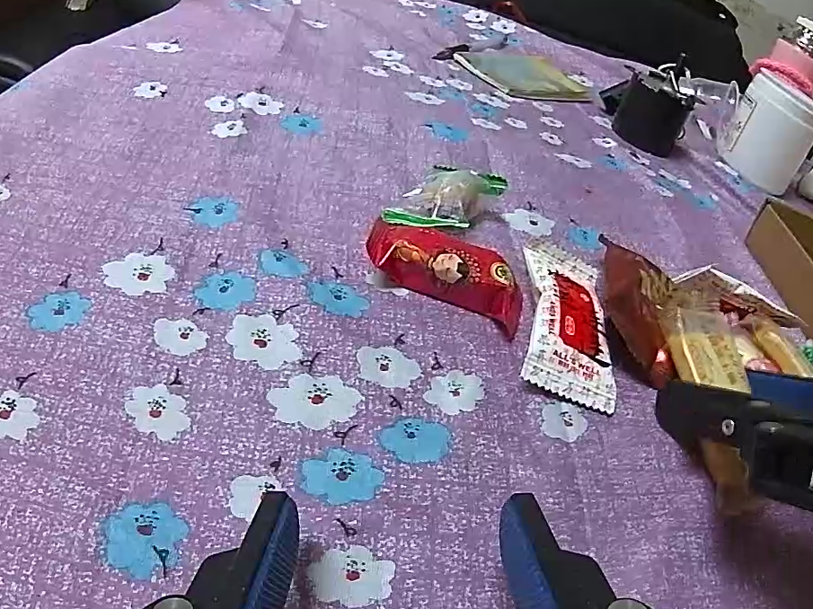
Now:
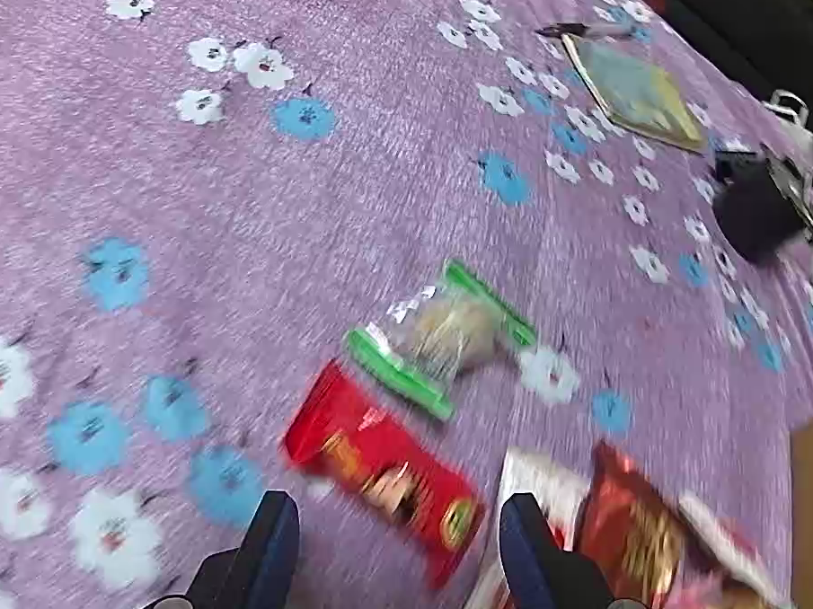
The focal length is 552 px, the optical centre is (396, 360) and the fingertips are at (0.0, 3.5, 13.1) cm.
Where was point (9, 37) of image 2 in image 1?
[69, 117]
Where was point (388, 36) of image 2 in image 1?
[333, 78]
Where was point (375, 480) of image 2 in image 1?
[436, 257]
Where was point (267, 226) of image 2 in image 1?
[304, 177]
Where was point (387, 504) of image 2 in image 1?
[450, 269]
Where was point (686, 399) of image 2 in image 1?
[641, 226]
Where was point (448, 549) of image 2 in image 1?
[504, 285]
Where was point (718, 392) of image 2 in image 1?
[665, 222]
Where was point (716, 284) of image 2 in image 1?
[633, 166]
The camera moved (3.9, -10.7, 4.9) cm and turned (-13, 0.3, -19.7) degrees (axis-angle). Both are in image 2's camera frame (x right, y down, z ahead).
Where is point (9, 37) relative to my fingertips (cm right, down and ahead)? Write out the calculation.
Match in image 1: (69, 117)
Lens distortion: large, but it has little effect on this depth
With the camera's turn undone = (69, 117) rotated by (13, -0.3, 19.7) degrees = (152, -173)
Disparity in y = -173 - 37 = -210 px
Pixels from centre = -173 - 360 = -533 px
Depth = (focal length * move down - pixels from centre * move ahead) / disparity = (552 * (-10.7) - (-533) * 4.9) / (-210) = (-5906.4 - (-2611.7)) / (-210) = -3294.7 / (-210) = 15.7 cm
Right of the camera ~ -16.1 cm
Down from the camera ~ -13.5 cm
Offset = (right, down, depth) - fingertips = (-16.1, -13.5, 15.7) - (0.0, 3.5, 13.1) = (-16.1, -17.0, 2.6) cm
Would closing now pinch that exact spot? no
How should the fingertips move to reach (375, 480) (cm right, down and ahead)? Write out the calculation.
Match in image 1: (436, 257)
Lens distortion: small
With the camera's turn undone = (436, 257) rotated by (13, -0.3, 19.7) degrees = (493, 143)
Disparity in y = 143 - 480 = -337 px
Pixels from centre = 143 - 360 = -217 px
Depth = (focal length * move down - pixels from centre * move ahead) / disparity = (552 * (-10.7) - (-217) * 4.9) / (-337) = (-5906.4 - (-1063.3)) / (-337) = -4843.1 / (-337) = 14.4 cm
Right of the camera = (x - centre x) * depth / focal length = (375 - 396) * 14.4 / 552 = -0.5 cm
Down from the camera = (y - centre y) * depth / focal length = (480 - 360) * 14.4 / 552 = 3.1 cm
Offset = (right, down, depth) - fingertips = (-0.5, 3.1, 14.4) - (0.0, 3.5, 13.1) = (-0.5, -0.4, 1.3) cm
Would closing now pinch that exact spot? maybe
